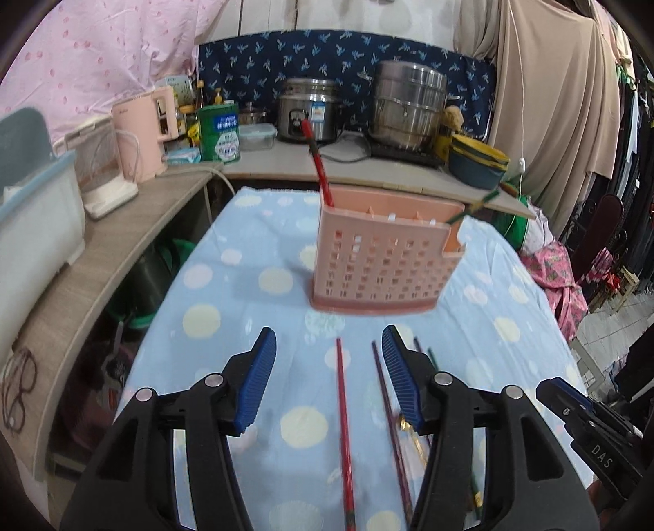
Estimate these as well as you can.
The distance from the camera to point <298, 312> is 12.5 in.
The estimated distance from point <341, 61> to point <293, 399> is 47.5 in.
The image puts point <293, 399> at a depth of 9.1 in.
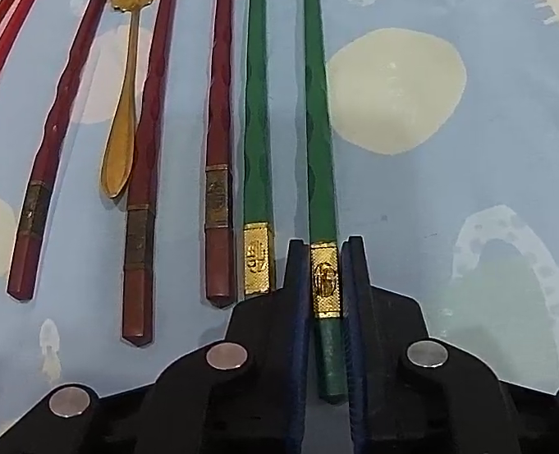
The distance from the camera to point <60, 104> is 6.9 in.
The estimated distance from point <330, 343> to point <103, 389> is 2.5 in.
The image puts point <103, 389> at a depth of 5.1 in.
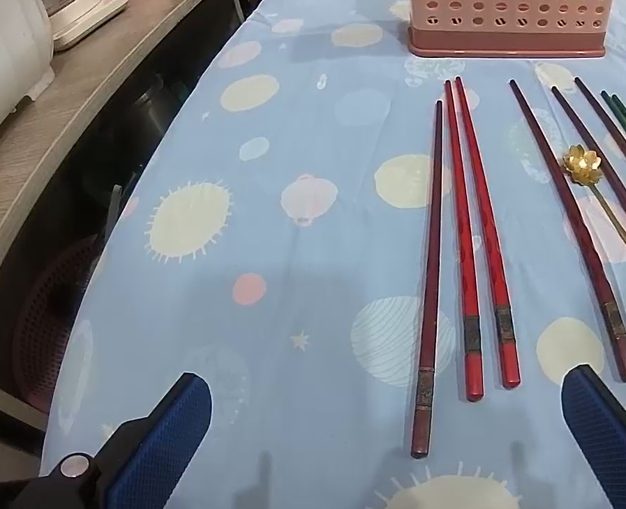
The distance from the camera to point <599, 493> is 5.0 in.
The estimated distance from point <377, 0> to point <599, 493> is 19.3 in.
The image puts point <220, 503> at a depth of 6.7 in.
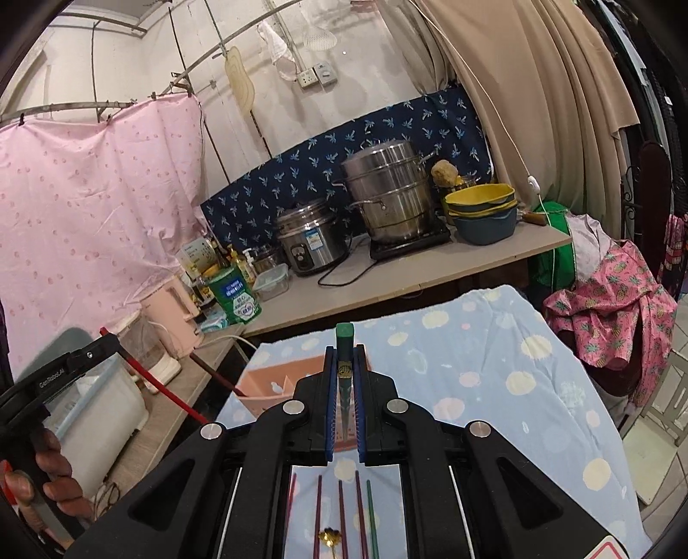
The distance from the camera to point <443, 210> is 38.5 in.
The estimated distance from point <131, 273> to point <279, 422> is 42.7 in.
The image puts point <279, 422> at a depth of 2.6 in.
